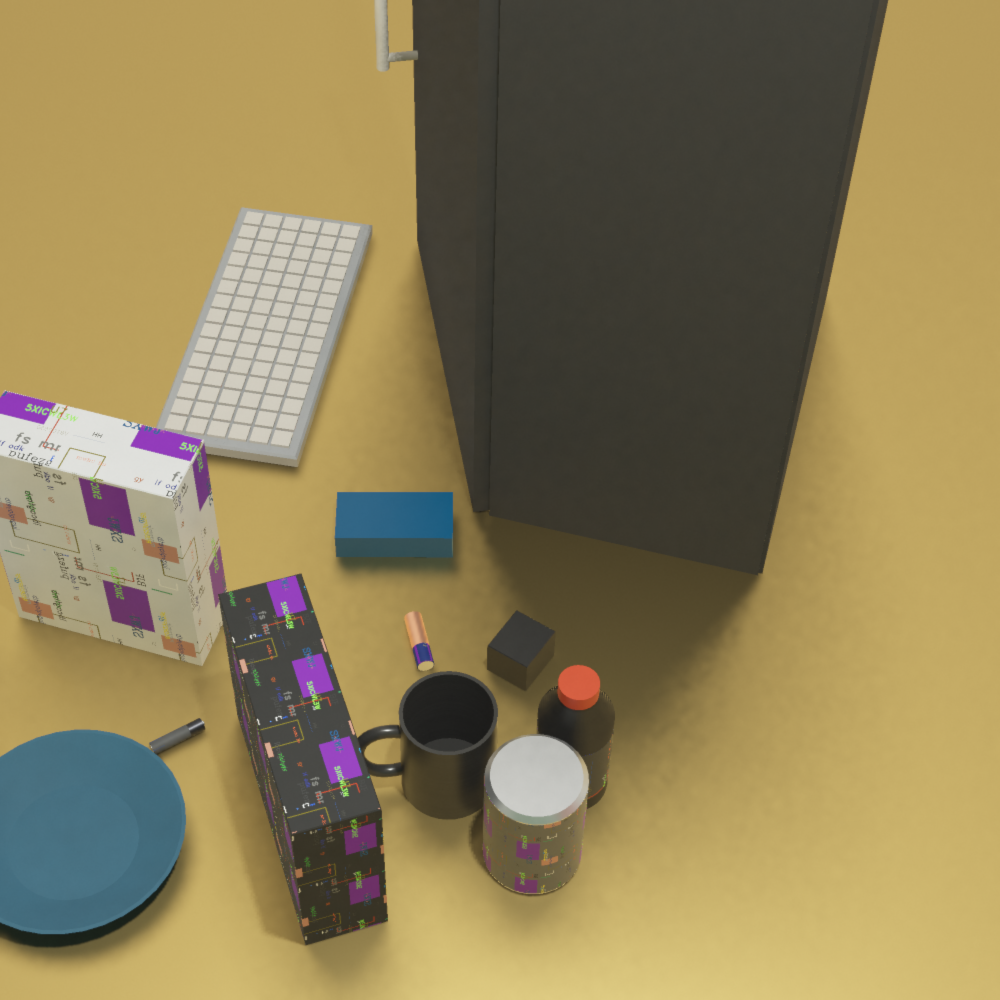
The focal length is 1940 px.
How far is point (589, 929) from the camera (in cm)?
141.4
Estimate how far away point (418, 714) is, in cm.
146.7
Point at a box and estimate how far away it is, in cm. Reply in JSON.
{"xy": [109, 528], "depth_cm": 144.2}
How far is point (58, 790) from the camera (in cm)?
147.5
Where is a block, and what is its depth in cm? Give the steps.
Position in the image: (394, 524)
Edge pixels: (335, 524), (452, 524)
Span in pixels = 452 - 335 = 117 px
Actual span ≈ 9.7 cm
Depth = focal length * actual span / span in pixels = 1940 * 9.7 / 117 = 160.8 cm
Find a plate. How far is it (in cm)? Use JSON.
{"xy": [84, 830], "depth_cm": 145.4}
